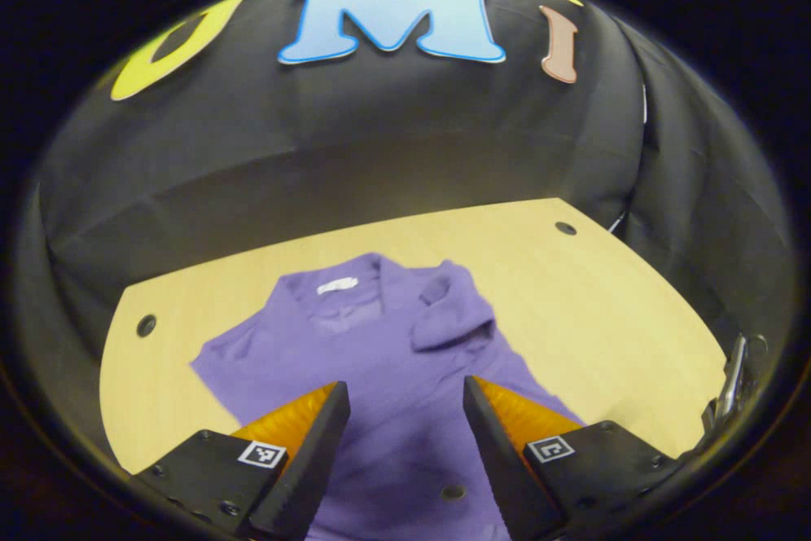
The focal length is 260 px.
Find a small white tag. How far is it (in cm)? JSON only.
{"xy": [340, 284], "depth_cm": 37.4}
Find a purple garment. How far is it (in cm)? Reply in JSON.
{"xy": [394, 333], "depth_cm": 27.8}
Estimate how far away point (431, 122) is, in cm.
40.6
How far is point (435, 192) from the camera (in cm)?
53.0
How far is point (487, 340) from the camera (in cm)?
24.5
